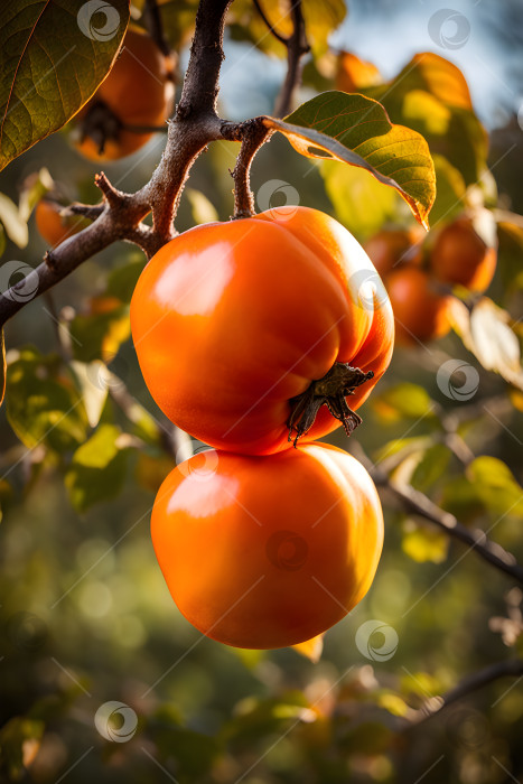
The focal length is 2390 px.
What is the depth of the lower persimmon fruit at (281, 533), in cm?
72.5
